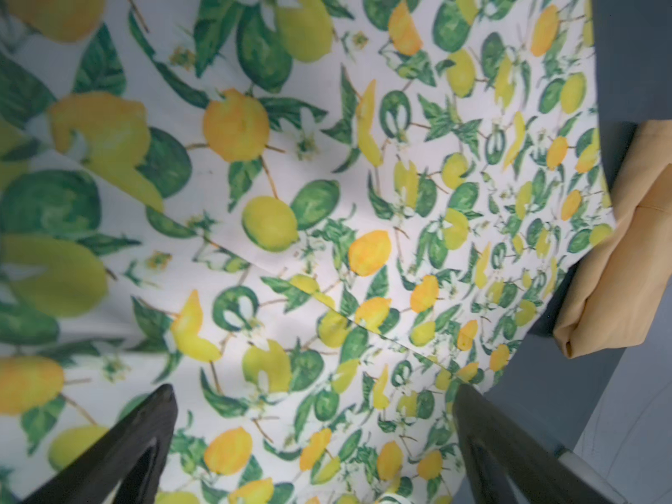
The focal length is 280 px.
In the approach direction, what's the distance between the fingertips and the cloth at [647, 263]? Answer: Still 15.2 cm.
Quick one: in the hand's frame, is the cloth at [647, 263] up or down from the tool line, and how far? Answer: It's 3.9 cm down.
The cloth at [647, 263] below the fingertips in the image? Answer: No.
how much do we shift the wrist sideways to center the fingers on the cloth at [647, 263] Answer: Roughly 29.9 cm right for the cloth at [647, 263].
